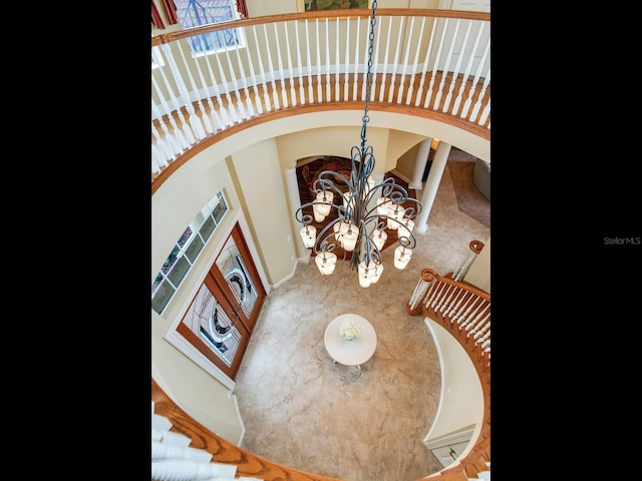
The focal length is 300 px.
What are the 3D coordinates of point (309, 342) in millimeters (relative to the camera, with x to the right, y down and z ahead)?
(-186, 1642, 4777)

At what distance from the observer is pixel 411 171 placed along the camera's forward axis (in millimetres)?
7262

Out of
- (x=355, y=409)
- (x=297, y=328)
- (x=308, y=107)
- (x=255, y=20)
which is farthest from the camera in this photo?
(x=297, y=328)

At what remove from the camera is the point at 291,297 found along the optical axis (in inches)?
211

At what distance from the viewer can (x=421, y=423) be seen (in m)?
3.97

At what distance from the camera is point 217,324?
156 inches

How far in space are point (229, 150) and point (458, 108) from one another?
8.43ft

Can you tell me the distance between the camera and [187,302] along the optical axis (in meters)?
3.21

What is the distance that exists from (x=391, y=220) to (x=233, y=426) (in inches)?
134

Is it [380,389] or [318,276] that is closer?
[380,389]

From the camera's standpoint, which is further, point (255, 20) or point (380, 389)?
point (380, 389)

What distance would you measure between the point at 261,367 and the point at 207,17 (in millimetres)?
4795

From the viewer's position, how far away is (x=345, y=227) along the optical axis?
75.8 inches

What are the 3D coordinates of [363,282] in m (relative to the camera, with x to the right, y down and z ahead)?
(0.30, 0.29, 2.06)

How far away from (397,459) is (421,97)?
445 centimetres

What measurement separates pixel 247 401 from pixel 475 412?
2958 millimetres

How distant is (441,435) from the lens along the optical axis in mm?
3521

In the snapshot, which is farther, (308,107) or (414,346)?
(414,346)

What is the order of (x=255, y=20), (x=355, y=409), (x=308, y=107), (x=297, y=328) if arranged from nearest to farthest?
(x=255, y=20)
(x=308, y=107)
(x=355, y=409)
(x=297, y=328)

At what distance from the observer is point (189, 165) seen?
2838 mm

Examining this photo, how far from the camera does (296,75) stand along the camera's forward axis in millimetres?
3816

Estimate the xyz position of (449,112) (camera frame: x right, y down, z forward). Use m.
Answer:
(1.42, -1.41, 3.27)

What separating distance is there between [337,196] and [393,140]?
288 centimetres
